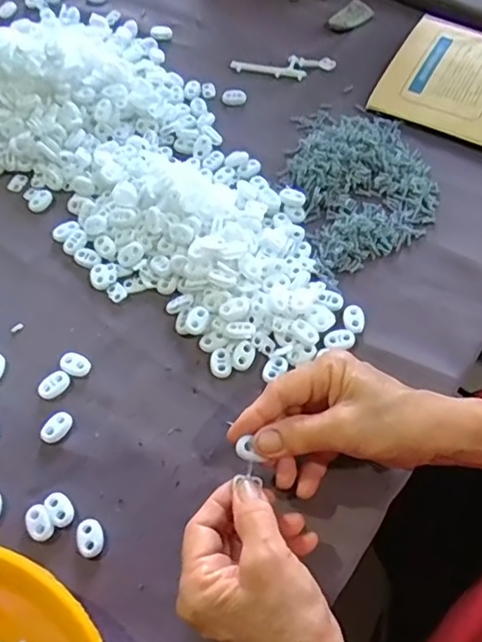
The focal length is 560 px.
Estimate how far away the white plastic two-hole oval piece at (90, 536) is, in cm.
34.9
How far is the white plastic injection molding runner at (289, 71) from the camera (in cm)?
55.6
